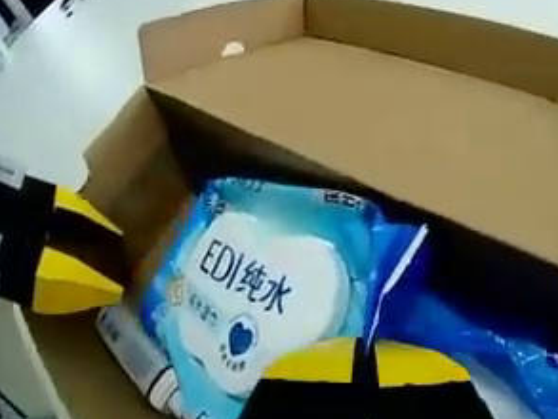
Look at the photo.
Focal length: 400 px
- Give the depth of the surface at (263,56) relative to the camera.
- Maybe 27.5 centimetres.
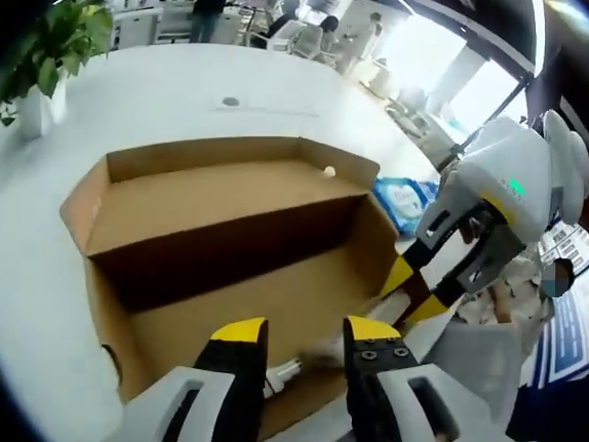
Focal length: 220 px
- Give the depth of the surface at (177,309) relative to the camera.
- Maybe 17.9 centimetres.
